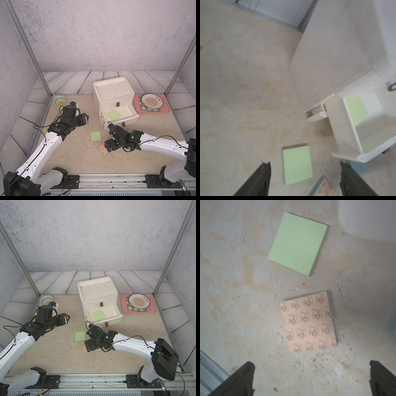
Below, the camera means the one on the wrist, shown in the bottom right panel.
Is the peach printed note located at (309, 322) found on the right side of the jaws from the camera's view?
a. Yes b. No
b
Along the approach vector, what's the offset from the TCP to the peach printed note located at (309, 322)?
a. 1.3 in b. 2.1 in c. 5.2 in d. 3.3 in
d
